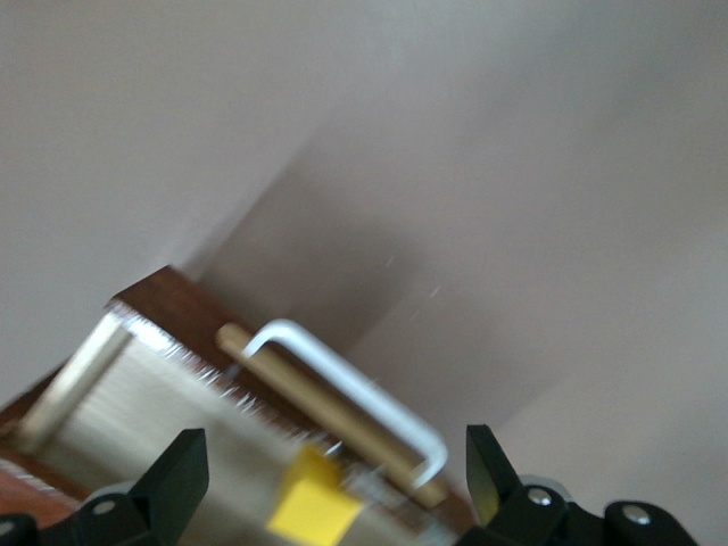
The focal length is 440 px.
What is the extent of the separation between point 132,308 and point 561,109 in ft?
1.218

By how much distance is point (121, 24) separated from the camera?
14.56 inches

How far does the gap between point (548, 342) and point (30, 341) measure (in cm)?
53.9

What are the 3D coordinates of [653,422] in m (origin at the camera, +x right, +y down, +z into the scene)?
(0.314, 0.162, 0.478)

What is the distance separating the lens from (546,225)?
41.4 cm

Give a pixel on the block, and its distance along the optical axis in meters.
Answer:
(313, 507), 0.293 meters

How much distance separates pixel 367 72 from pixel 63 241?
33.4cm

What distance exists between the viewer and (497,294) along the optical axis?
43.7 centimetres

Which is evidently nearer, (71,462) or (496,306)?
(71,462)

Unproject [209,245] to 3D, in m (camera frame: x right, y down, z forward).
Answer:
(-0.153, -0.029, 0.427)

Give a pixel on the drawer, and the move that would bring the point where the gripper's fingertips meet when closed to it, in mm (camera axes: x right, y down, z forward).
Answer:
[125, 397], offset (-173, 34, 169)

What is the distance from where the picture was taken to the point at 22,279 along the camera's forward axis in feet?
1.423

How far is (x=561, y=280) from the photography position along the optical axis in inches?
16.97

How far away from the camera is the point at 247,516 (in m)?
0.379

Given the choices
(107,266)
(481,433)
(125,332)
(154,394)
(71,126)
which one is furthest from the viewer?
(107,266)

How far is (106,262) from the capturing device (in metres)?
0.434

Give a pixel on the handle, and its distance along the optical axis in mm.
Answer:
(352, 393), 312 mm

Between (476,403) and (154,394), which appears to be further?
(476,403)

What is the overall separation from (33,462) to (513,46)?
0.479m

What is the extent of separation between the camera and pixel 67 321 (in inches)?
17.66
